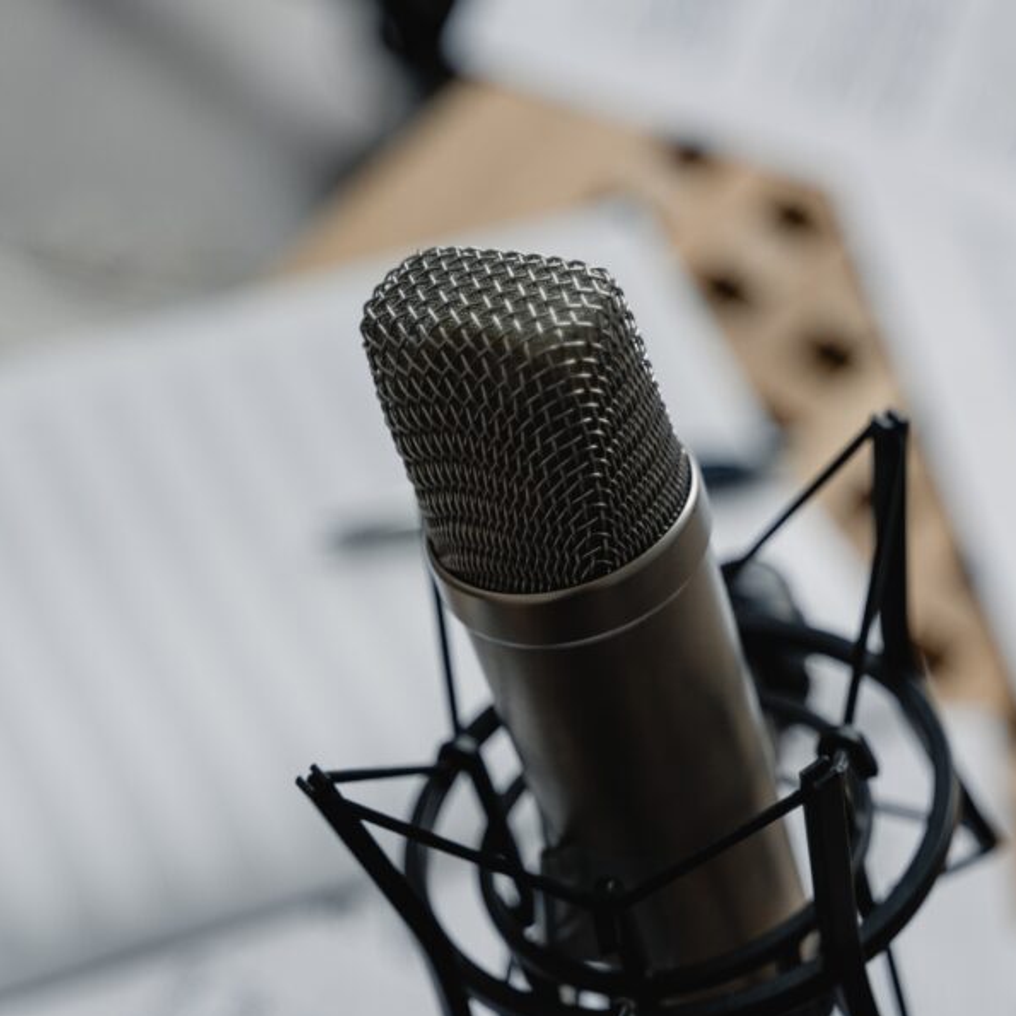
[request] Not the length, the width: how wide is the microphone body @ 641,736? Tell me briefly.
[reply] The real width of the microphone body @ 641,736 is roughly 4.6cm.
